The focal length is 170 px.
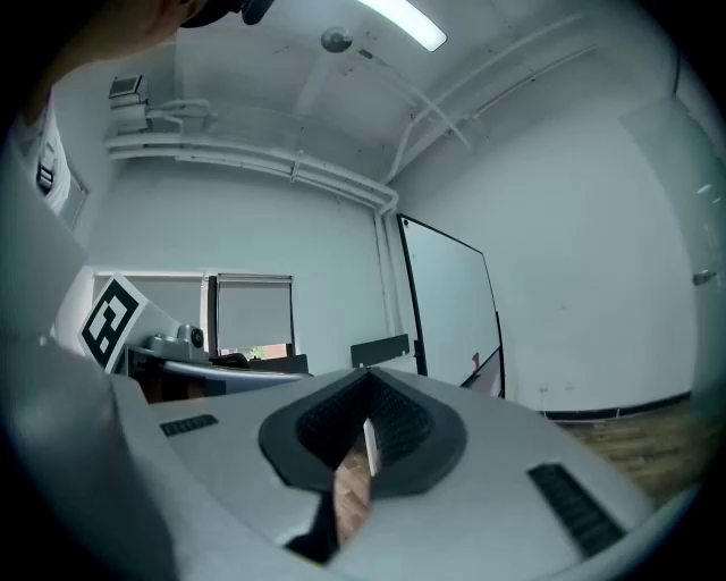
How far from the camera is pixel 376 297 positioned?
214.5 centimetres

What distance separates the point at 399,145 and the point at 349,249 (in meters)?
1.423

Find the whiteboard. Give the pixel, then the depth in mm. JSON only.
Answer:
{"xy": [448, 305], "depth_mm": 802}

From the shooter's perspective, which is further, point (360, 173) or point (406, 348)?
point (360, 173)

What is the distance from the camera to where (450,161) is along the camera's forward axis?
5.652ft

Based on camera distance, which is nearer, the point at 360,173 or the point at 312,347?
the point at 312,347

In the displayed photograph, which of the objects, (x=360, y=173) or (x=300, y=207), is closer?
(x=300, y=207)

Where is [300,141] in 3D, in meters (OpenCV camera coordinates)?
(-0.817, -1.819, 1.677)

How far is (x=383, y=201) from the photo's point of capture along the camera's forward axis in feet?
7.027

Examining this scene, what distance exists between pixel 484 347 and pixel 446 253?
71.7 centimetres

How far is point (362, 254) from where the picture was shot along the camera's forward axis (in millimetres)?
2146

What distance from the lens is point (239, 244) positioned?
1.398 meters

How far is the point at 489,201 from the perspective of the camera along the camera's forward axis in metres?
1.424

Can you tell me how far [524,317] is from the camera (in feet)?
3.941

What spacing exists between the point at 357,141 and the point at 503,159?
1774 mm

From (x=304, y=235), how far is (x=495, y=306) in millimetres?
2032

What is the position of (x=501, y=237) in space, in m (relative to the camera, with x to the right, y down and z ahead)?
(1.315, -0.475, 1.363)

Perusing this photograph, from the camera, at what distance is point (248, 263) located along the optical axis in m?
1.426
